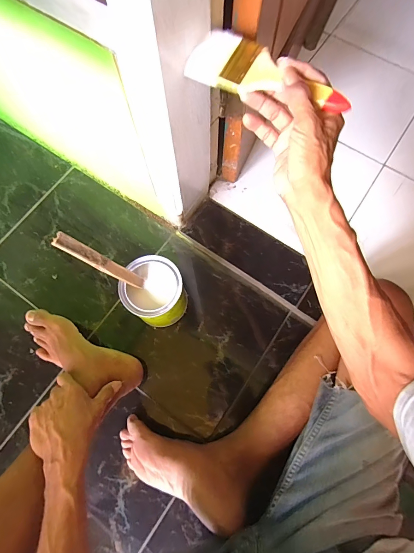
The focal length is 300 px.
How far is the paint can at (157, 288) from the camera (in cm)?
55.4
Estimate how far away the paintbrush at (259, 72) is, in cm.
32.2
